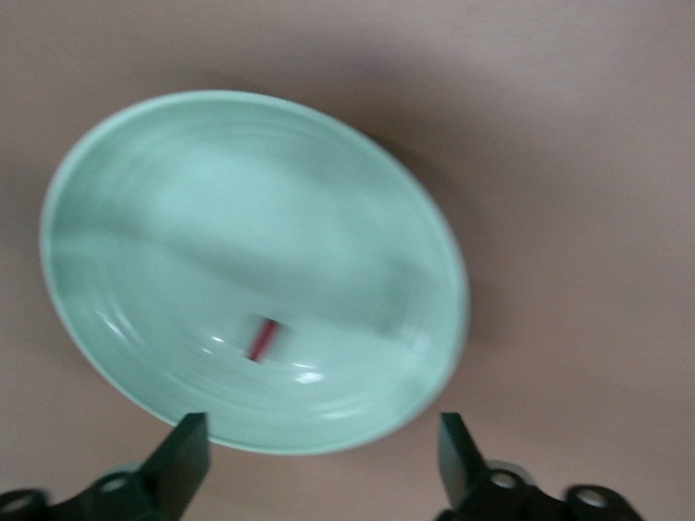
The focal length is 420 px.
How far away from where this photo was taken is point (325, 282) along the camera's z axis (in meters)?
0.21

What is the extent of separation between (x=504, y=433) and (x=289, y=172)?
20.0 cm

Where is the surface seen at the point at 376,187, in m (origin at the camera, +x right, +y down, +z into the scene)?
(0.011, -0.034, 0.182)

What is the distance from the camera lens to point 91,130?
188 millimetres

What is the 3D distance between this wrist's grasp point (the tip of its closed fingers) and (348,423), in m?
0.08

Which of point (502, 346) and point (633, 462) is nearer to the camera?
point (502, 346)

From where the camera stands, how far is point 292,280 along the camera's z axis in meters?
0.21

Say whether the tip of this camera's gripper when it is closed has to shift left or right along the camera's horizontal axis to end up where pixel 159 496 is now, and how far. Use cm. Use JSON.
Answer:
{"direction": "left", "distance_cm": 4.2}

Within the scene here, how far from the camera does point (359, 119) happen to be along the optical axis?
17.6 cm

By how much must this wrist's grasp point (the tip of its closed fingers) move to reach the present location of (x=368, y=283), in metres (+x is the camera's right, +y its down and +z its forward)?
(0.019, -0.053, 0.042)

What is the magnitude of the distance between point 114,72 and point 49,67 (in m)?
0.03

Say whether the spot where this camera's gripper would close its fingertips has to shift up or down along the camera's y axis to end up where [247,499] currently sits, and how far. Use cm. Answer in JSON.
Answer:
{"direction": "down", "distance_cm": 11.3}

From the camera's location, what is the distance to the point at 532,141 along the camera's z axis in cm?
17.3

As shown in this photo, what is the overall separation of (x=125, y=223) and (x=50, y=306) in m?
0.09

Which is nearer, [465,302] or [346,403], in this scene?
[465,302]

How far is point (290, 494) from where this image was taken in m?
0.30

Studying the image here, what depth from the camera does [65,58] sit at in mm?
174

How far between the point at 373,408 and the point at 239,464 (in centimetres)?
12.4

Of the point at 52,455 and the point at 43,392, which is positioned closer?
the point at 43,392

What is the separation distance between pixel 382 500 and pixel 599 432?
151 mm

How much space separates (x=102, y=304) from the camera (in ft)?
0.69

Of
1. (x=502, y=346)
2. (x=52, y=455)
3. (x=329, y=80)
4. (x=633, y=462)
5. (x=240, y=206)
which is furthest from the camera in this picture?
(x=52, y=455)

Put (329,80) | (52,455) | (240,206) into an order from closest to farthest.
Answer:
(329,80)
(240,206)
(52,455)

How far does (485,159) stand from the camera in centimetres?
17.8

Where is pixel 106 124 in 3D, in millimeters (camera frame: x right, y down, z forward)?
(-92, -53, 157)

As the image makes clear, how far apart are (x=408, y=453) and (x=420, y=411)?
0.125ft

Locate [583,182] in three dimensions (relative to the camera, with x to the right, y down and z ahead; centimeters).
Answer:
(10.0, -3.5, 17.9)
